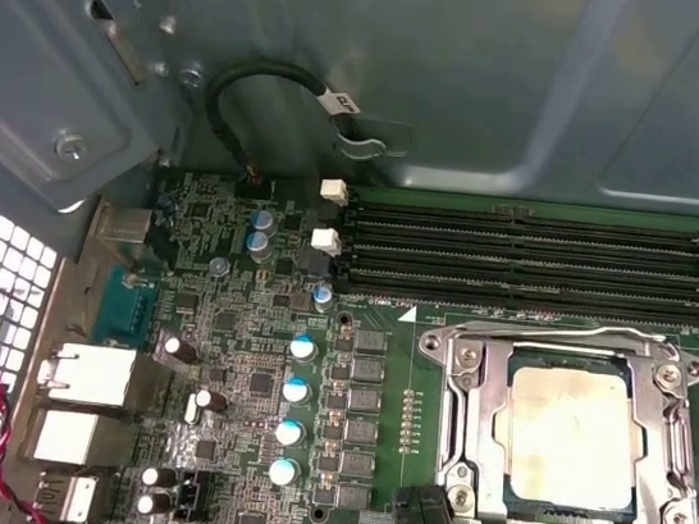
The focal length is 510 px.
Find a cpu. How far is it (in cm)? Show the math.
Pixel: (571, 432)
Opposite edges: (562, 506), (568, 368)
Size in pixels = √((568 − 562)² + (506 − 368)²) = 138 px
Actual size ≈ 4.4 cm
Distance = focal length × actual size ÷ size in pixels = 510 × 4.4 ÷ 138 = 16.3 cm
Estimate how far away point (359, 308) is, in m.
0.186
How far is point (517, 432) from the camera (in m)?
0.165
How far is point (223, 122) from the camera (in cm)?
16.5
